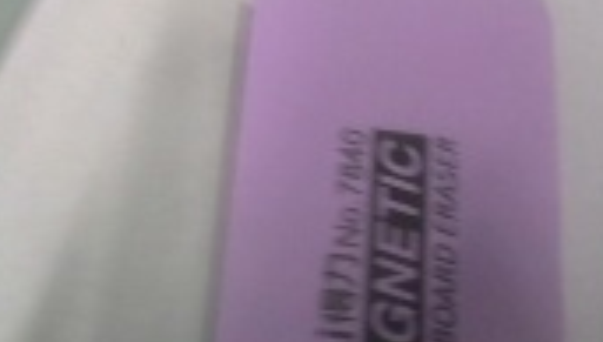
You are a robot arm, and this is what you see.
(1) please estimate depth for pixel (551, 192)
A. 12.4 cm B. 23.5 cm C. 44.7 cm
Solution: A
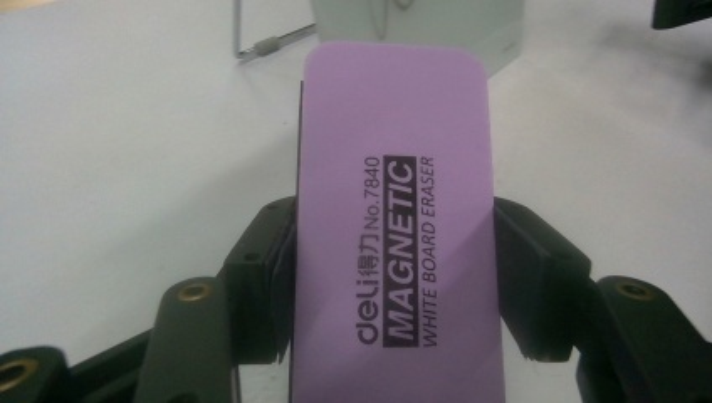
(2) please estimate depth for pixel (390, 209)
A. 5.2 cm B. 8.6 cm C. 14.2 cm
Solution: B
